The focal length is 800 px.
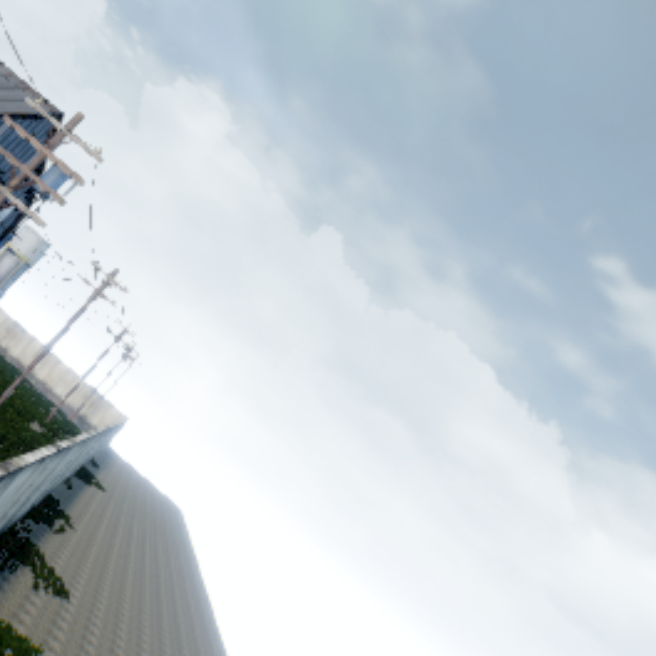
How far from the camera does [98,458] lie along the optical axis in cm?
7088

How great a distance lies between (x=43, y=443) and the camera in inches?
1960

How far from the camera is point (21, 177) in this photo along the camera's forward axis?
673 inches

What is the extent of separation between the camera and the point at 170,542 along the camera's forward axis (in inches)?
2308

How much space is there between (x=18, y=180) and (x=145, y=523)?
44.0 m

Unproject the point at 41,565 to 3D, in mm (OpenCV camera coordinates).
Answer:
(-9078, 7159, 25849)

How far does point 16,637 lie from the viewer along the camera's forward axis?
18491 mm

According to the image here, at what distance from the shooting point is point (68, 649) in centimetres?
2206

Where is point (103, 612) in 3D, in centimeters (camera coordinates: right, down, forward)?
(-763, 918, 2806)

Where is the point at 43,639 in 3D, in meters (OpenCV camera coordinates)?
(-7.27, 7.62, 21.16)

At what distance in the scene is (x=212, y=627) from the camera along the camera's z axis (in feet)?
139

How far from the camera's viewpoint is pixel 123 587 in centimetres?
3381

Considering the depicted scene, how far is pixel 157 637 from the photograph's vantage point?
31250mm
